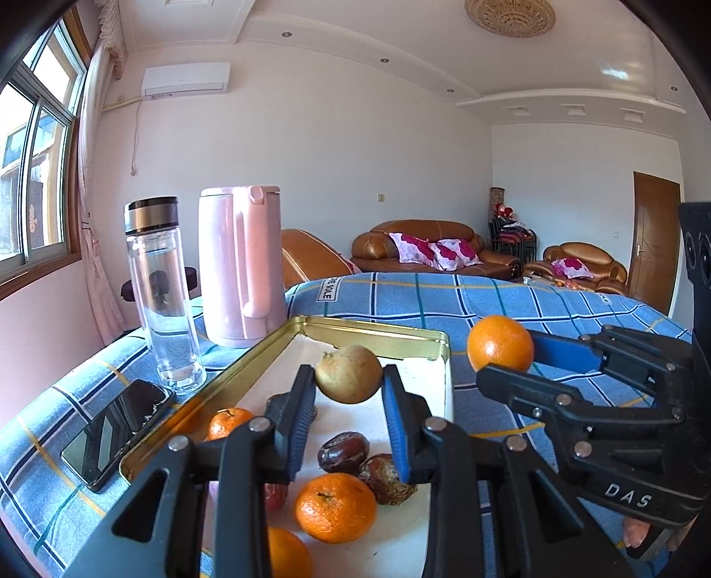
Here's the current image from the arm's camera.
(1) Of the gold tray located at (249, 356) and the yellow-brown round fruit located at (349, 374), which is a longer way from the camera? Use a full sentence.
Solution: Depth comparison of the gold tray located at (249, 356) and the yellow-brown round fruit located at (349, 374): the farther is the gold tray.
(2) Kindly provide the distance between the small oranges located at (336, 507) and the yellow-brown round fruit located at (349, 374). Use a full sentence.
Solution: The distance from the small oranges located at (336, 507) to the yellow-brown round fruit located at (349, 374) is 8.1 cm.
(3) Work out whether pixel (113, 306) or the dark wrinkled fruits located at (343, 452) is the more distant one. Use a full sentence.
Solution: Between pixel (113, 306) and the dark wrinkled fruits located at (343, 452), the object deeper in the scene is pixel (113, 306).
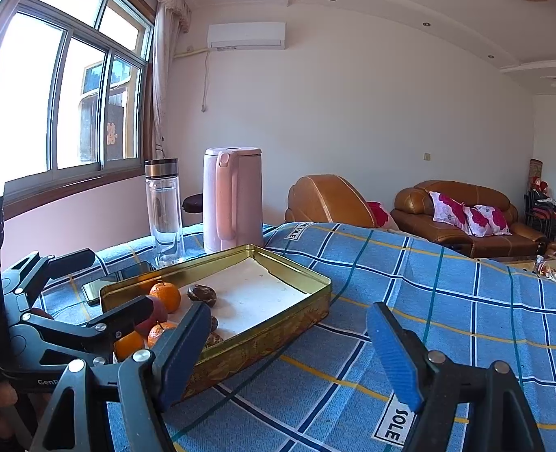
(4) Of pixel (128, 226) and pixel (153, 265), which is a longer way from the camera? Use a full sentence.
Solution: Depth comparison of pixel (128, 226) and pixel (153, 265): the farther is pixel (128, 226).
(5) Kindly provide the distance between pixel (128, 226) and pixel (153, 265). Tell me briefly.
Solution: The distance from pixel (128, 226) to pixel (153, 265) is 154.9 cm.
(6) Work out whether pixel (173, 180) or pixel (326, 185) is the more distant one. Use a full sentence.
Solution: Between pixel (173, 180) and pixel (326, 185), the object deeper in the scene is pixel (326, 185).
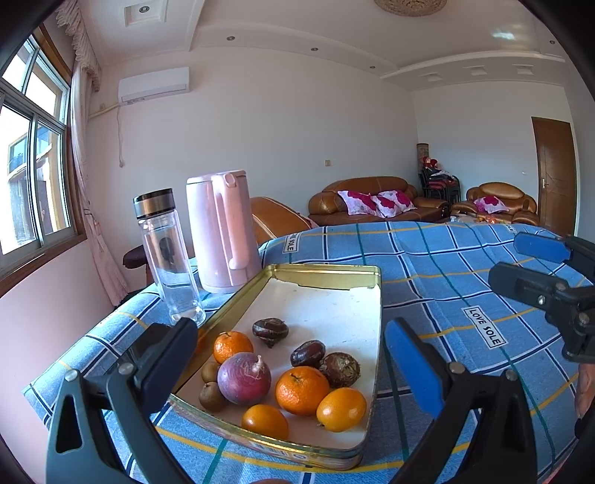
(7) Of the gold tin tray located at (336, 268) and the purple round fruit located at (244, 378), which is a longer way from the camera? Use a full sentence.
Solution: Depth comparison of the gold tin tray located at (336, 268) and the purple round fruit located at (244, 378): the farther is the gold tin tray.
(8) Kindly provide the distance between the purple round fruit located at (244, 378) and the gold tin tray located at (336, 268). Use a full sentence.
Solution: The distance from the purple round fruit located at (244, 378) to the gold tin tray located at (336, 268) is 24.1 cm.
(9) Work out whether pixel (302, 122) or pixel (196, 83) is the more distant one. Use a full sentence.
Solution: Between pixel (302, 122) and pixel (196, 83), the object deeper in the scene is pixel (302, 122).
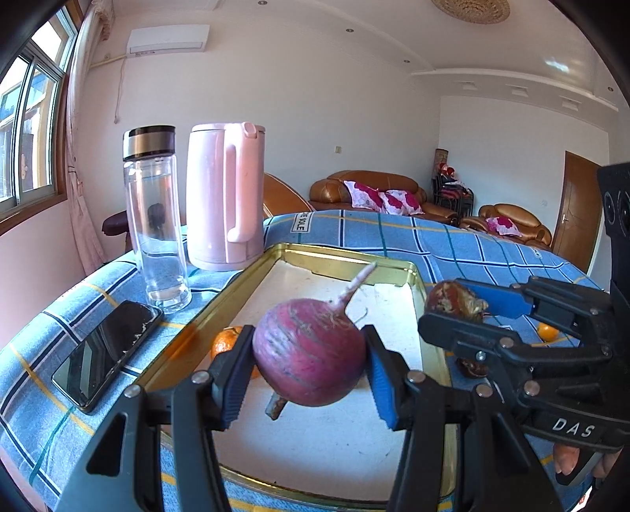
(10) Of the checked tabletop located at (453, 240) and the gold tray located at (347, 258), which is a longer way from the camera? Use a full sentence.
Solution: Depth comparison of the checked tabletop located at (453, 240) and the gold tray located at (347, 258): the farther is the checked tabletop.
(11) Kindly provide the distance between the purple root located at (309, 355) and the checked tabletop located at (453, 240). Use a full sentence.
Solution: The distance from the purple root located at (309, 355) to the checked tabletop located at (453, 240) is 47.2 cm.
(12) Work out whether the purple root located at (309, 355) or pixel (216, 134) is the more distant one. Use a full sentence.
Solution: Between the purple root located at (309, 355) and pixel (216, 134), the object deeper in the scene is pixel (216, 134).
